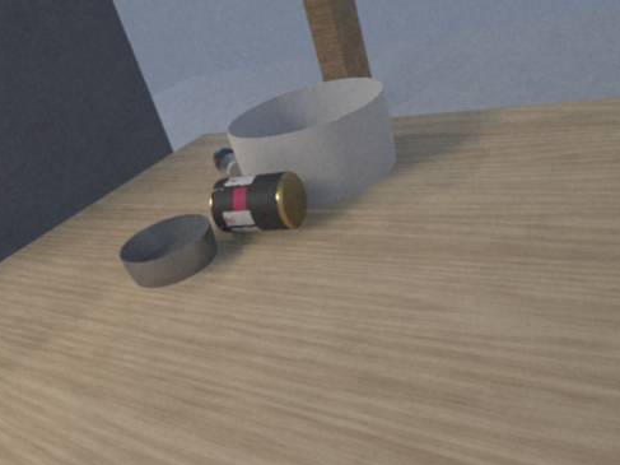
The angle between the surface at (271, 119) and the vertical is 1 degree.
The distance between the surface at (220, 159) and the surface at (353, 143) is 11.5 in.
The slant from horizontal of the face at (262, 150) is 90 degrees.
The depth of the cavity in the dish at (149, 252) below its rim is 1.4 in.
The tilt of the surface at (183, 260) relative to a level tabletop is 86 degrees.
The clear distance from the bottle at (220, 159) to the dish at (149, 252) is 6.7 in.
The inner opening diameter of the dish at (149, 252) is 4.7 in.
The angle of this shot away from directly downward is 64 degrees.
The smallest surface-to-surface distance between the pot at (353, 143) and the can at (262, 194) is 0.3 in.
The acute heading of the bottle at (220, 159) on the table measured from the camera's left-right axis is 68 degrees.
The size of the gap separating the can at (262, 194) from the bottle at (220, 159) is 5.5 in.
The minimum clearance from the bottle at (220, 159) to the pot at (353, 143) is 0.7 in.
